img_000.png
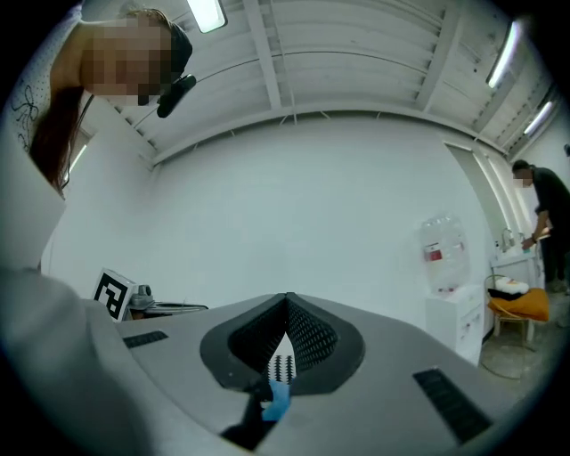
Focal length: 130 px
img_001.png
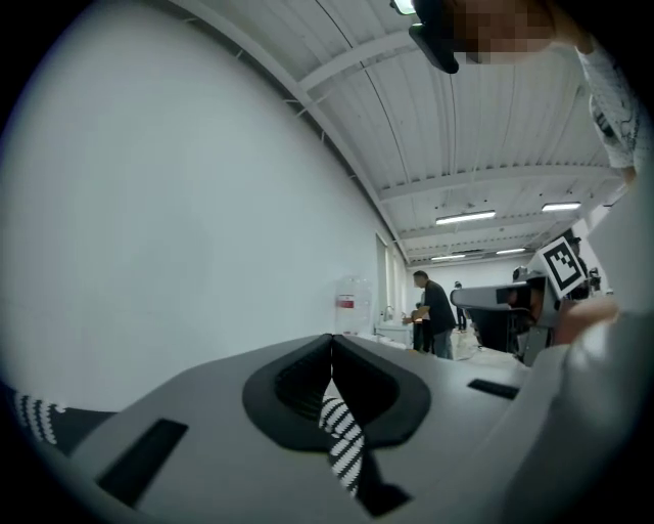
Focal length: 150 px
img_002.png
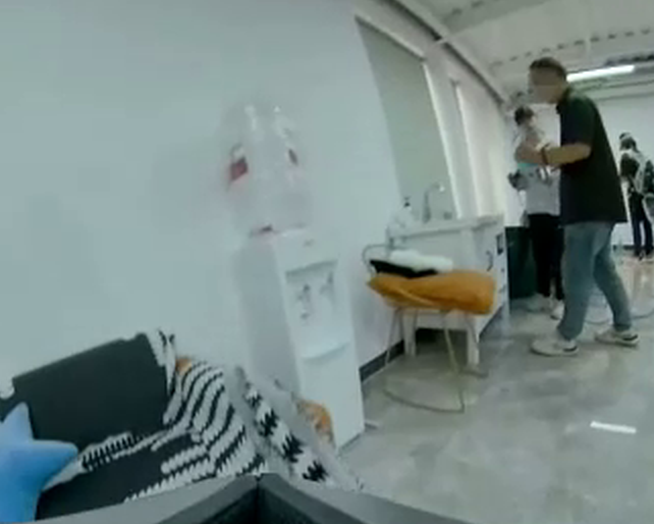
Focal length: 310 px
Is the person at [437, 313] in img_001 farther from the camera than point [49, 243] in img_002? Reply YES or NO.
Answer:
YES
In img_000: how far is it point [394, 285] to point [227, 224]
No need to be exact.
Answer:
121 centimetres
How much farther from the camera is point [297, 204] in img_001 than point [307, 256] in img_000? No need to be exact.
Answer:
20 centimetres
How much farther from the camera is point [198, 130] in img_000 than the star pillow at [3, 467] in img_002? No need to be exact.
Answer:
95 centimetres
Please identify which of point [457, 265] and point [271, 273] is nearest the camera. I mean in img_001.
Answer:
point [271, 273]
